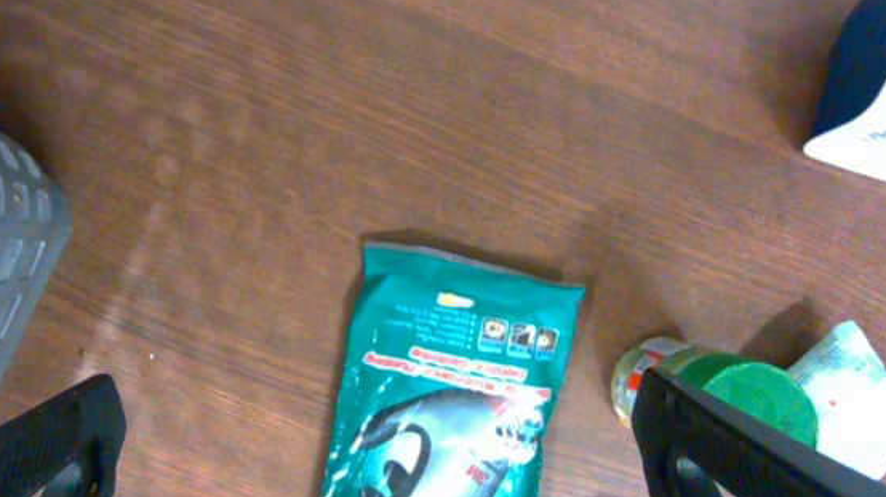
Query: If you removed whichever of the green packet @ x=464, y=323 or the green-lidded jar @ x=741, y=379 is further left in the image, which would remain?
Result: the green-lidded jar
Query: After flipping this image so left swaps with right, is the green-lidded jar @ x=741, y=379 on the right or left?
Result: left
